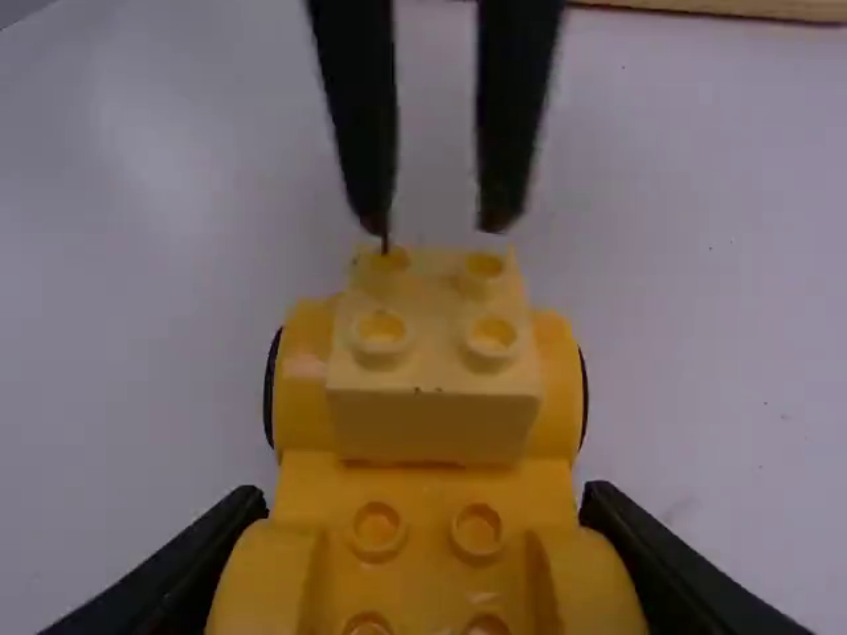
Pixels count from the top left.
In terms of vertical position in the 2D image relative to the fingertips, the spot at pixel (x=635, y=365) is further up.
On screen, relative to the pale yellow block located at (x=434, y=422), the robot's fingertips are lower.
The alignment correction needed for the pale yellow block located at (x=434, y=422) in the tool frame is 1 mm to the right and 23 mm up.
